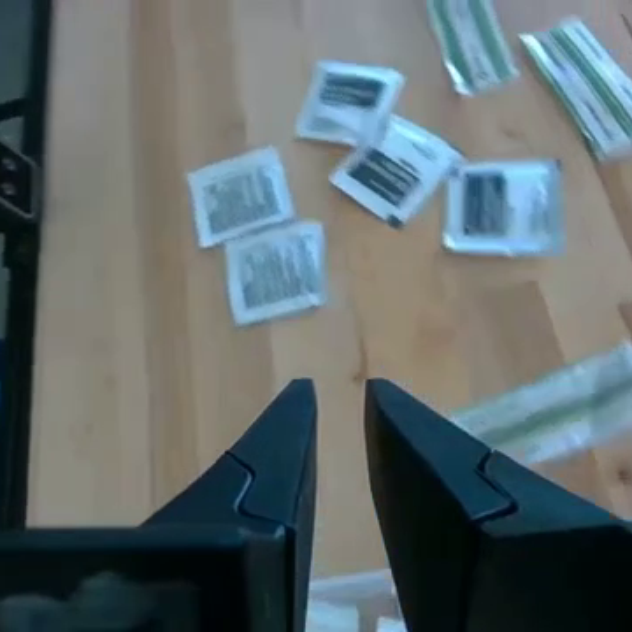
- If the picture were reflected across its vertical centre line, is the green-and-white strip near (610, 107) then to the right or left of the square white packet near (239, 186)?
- left
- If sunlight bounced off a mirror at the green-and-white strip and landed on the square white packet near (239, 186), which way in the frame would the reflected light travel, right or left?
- left
